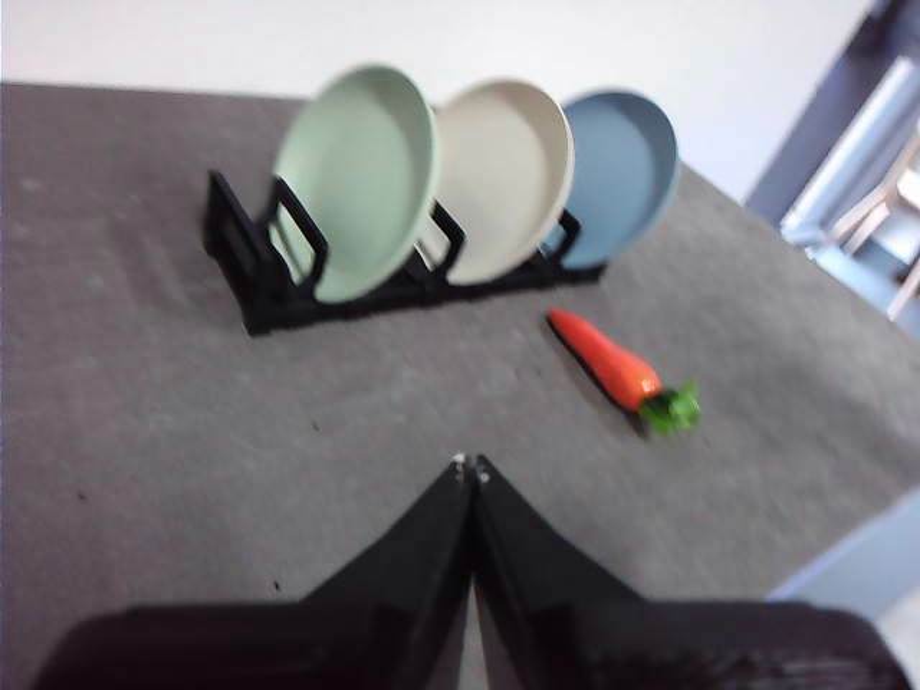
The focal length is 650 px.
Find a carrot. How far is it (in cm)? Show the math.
Position in the image: (621, 373)
Edge pixels: (563, 341), (698, 420)
Size in the image = √((698 − 563)² + (420 − 341)²) = 156 px
True size ≈ 14.3 cm
Distance = focal length × true size / size in the image = 650 × 14.3 / 156 = 59.6 cm
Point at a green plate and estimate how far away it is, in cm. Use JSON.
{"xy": [360, 150], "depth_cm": 55.9}
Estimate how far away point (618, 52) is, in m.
1.093
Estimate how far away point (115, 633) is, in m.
0.054
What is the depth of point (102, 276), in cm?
50.5
